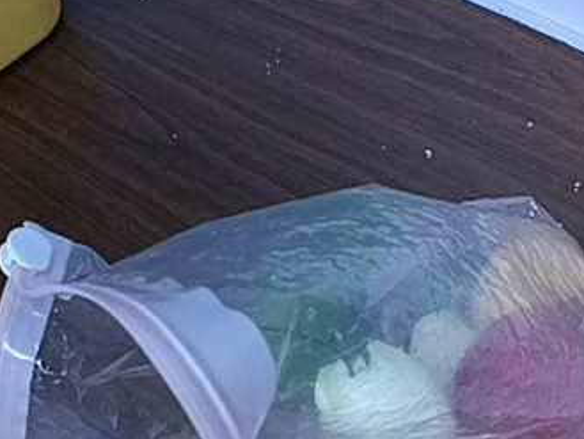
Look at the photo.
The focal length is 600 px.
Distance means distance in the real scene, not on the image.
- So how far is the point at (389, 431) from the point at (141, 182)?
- 239 millimeters
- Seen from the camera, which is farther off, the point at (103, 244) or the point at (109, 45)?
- the point at (109, 45)
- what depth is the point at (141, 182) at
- 410 millimeters
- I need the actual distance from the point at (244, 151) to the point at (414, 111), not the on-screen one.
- 128 millimeters
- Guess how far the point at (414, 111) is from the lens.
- 432 millimeters
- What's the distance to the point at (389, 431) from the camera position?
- 279 millimeters
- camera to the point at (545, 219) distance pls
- 388 millimeters
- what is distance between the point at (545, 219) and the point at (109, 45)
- 364 millimeters
